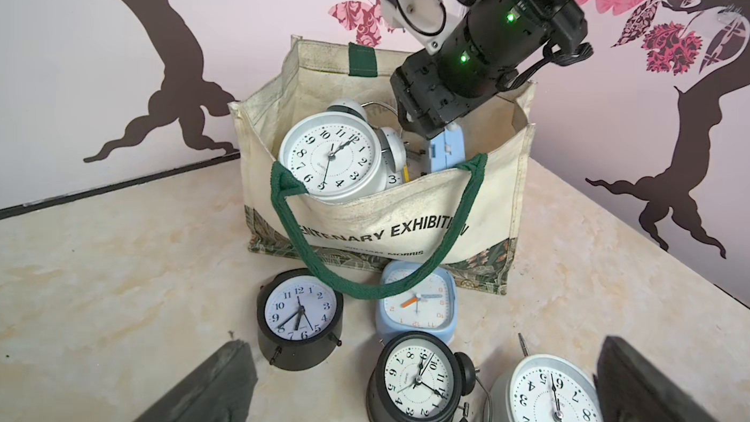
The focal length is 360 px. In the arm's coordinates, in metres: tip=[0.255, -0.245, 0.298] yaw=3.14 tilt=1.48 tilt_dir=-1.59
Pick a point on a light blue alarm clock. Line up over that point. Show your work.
Light blue alarm clock: pixel (449, 149)
Going straight down, the gripper lands: below the picture
Offset right in the picture ~ 0.042 m
Offset up in the picture ~ 0.228 m
Picture right, in the arm's axes = (cos(yaw), sin(yaw)) = (cos(3.14), sin(3.14)) = (-1.000, 0.002)
Picture up, in the arm's axes = (-sin(yaw), cos(yaw)) = (-0.002, -1.000)
Move = offset right * picture right + offset up * picture up = 0.042 * (-1.000, 0.002) + 0.228 * (-0.002, -1.000) = (-0.042, -0.228) m
Target = tip + move = (0.255, -0.245) + (-0.042, -0.228) = (0.213, -0.473) m
Distance to move = sqrt((-0.042)**2 + (-0.228)**2) = 0.232 m
Already lined up (within 0.02 m)? 0.232 >= 0.02, so no
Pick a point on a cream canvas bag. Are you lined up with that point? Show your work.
Cream canvas bag: pixel (401, 219)
Going straight down, the gripper lands: below the picture
Offset right in the picture ~ 0.007 m
Offset up in the picture ~ 0.195 m
Picture right, in the arm's axes = (cos(yaw), sin(yaw)) = (cos(3.14), sin(3.14)) = (-1.000, 0.002)
Picture up, in the arm's axes = (-sin(yaw), cos(yaw)) = (-0.002, -1.000)
Move = offset right * picture right + offset up * picture up = 0.007 * (-1.000, 0.002) + 0.195 * (-0.002, -1.000) = (-0.007, -0.195) m
Target = tip + move = (0.255, -0.245) + (-0.007, -0.195) = (0.248, -0.440) m
Distance to move = sqrt((-0.007)**2 + (-0.195)**2) = 0.195 m
Lined up (within 0.02 m)? 0.195 >= 0.02, so no
